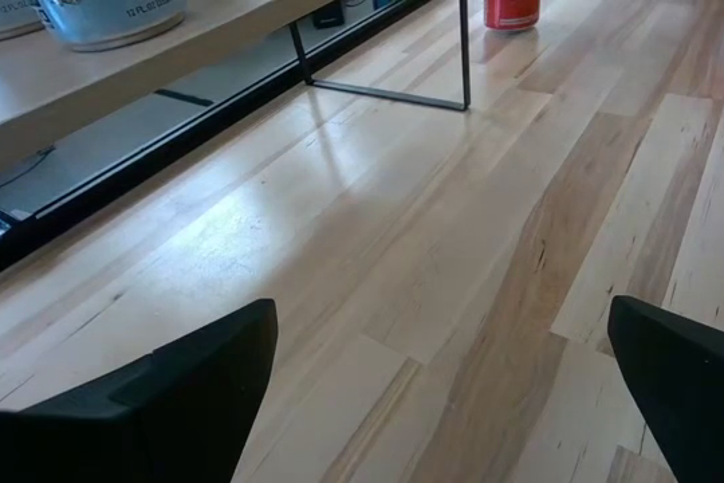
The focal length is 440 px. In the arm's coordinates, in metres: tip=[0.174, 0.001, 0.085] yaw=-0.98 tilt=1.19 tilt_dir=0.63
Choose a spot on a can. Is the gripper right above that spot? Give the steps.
Can: pixel (95, 26)
Where the gripper would land: (457, 476)
Error right in the image ≈ -0.126 m
Error up in the image ≈ 0.117 m
Image right, in the arm's axes = (cos(yaw), sin(yaw)) = (cos(-0.98), sin(-0.98)) = (0.557, -0.830)
Image up, in the arm's axes = (-sin(yaw), cos(yaw)) = (0.830, 0.557)
Move = error right · image right + error up · image up = -0.126 · (0.557, -0.830) + 0.117 · (0.830, 0.557) = (0.027, 0.170) m
Goal = tip + move = (0.174, 0.001) + (0.027, 0.170) = (0.201, 0.171) m
Distance to move = √(0.027² + 0.170²) = 0.172 m
Lined up (within 0.02 m)? 0.172 ≥ 0.02, so no
